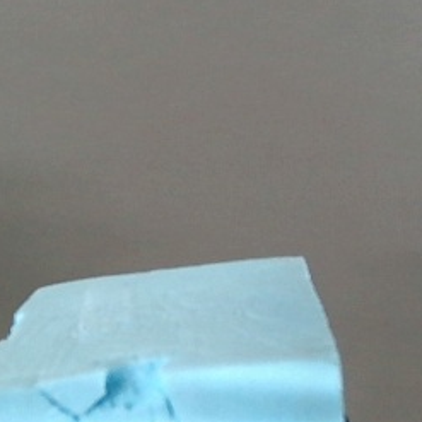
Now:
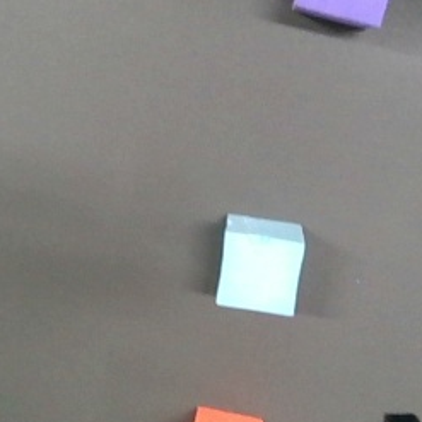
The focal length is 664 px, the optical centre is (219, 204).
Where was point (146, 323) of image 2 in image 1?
[407, 337]
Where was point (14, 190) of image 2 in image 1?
[237, 203]
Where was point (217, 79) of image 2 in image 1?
out of view
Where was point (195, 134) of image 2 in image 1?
out of view
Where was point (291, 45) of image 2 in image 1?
out of view
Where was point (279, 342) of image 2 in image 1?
out of view
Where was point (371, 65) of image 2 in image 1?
out of view
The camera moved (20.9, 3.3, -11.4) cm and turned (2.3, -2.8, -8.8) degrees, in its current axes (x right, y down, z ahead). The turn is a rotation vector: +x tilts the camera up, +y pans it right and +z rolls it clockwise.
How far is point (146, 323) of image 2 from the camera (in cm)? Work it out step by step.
Match in image 1: (407, 337)
Lens distortion: small
Corrected for the turn = (407, 337) rotated by (-2.3, 2.8, 8.8) degrees = (419, 398)
Disparity in x = 419 − 146 = 273 px
Pixels from centre = 419 − 219 = 200 px
Depth = (focal length × move right − pixels from centre × move ahead) ÷ disparity = (664 × 20.9 − 200 × (-11.4)) ÷ 273 = (13877.6 − (-2280)) ÷ 273 = 16157.6 ÷ 273 = 59.2 cm
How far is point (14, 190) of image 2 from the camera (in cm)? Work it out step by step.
Match in image 1: (237, 203)
Lens distortion: small
Corrected for the turn = (237, 203) rotated by (-2.3, 2.8, 8.8) degrees = (267, 235)
Disparity in x = 267 − 14 = 253 px
Pixels from centre = 267 − 219 = 48 px
Depth = (focal length × move right − pixels from centre × move ahead) ÷ disparity = (664 × 20.9 − 48 × (-11.4)) ÷ 253 = (13877.6 − (-547.2)) ÷ 253 = 14424.8 ÷ 253 = 57.0 cm
